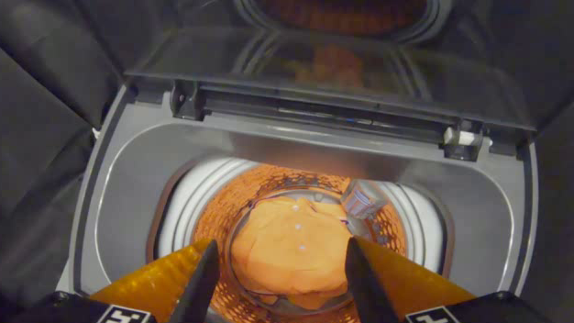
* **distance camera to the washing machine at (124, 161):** 22.3 cm
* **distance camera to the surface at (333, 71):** 17.1 cm
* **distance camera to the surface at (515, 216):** 17.0 cm
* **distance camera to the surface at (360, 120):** 20.6 cm
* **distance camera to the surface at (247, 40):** 16.3 cm
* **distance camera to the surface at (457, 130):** 18.3 cm
